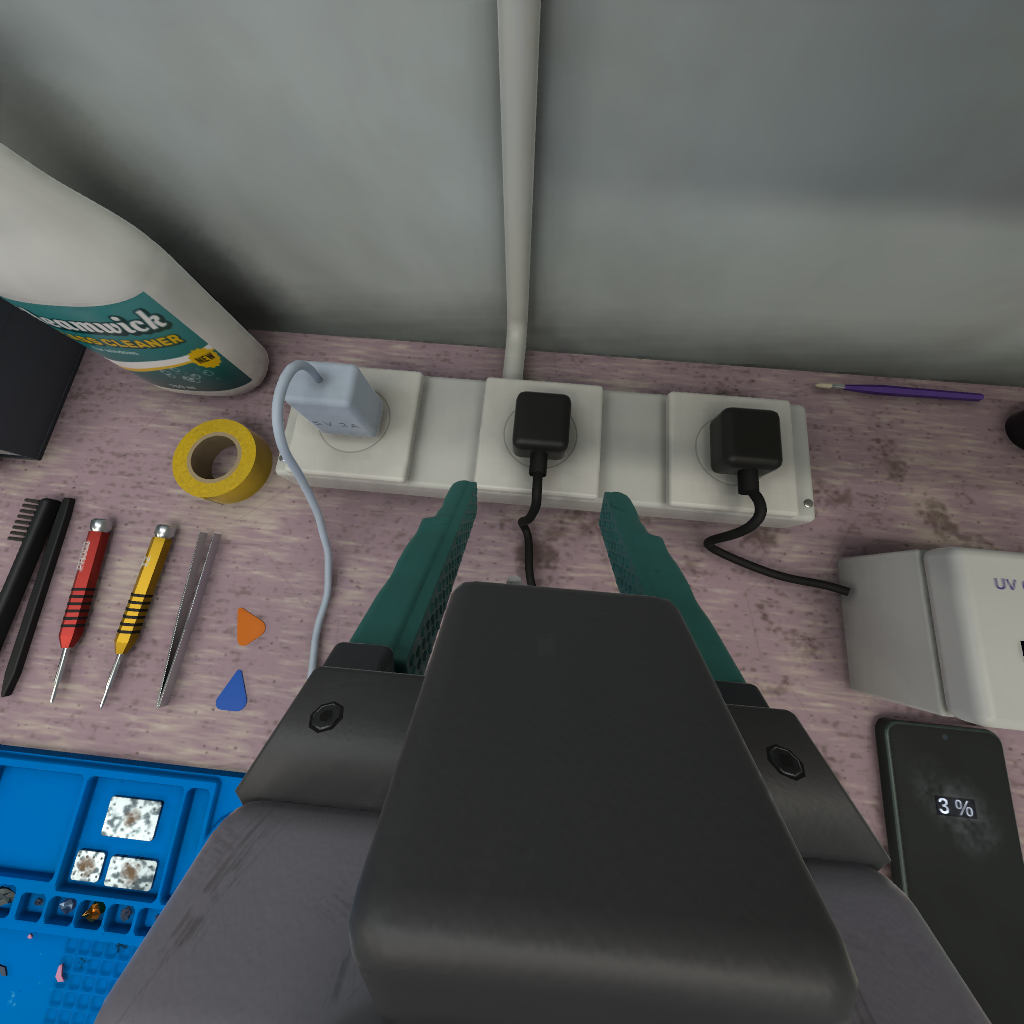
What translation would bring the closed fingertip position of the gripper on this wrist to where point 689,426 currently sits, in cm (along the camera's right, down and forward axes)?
(10.9, -5.4, 8.1)

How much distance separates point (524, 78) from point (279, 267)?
0.725 ft

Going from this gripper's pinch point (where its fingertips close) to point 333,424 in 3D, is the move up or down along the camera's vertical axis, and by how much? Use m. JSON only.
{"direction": "up", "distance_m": 0.052}

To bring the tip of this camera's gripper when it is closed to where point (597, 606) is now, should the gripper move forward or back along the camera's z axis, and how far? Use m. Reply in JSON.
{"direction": "back", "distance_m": 0.121}

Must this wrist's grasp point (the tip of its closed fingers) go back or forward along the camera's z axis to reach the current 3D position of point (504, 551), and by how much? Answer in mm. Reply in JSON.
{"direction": "forward", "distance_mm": 103}

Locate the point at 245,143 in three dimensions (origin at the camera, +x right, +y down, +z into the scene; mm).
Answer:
(-144, -200, 197)

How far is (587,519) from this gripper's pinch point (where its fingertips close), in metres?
0.117

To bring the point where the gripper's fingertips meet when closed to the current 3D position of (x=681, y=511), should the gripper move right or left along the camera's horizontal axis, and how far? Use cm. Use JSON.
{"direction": "right", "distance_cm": 10.4}

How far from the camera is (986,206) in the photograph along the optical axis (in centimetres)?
19.3

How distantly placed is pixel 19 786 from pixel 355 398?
13.33 inches

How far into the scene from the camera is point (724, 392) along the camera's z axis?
0.979 feet

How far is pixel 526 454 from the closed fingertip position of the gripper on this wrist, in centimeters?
7.4

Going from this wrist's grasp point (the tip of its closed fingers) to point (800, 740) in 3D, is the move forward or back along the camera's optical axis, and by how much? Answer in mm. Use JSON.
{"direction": "back", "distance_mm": 113}

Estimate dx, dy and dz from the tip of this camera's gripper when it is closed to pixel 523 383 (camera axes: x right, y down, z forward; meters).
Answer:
(-0.004, -0.087, 0.090)

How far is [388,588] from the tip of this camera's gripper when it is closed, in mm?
89

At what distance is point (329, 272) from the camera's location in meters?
0.275

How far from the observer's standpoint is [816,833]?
4.5 cm

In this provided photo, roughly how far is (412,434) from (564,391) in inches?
4.36

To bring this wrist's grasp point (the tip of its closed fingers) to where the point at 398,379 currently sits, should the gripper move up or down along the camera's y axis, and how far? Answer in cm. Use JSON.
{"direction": "up", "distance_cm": 9.1}

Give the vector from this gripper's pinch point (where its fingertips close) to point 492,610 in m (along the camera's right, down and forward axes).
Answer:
(-0.015, 0.017, -0.123)
